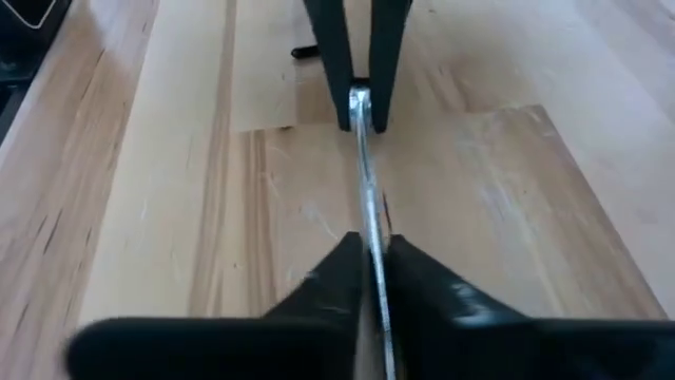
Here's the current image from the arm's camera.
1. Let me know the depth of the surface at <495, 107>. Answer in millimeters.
about 139 mm
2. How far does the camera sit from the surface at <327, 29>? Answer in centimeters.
about 10.9 cm
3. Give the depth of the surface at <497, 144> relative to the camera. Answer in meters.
about 0.130 m
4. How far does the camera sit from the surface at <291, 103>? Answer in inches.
about 5.7 in
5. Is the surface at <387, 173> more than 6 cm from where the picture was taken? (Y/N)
Y
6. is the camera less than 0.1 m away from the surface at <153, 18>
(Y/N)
N
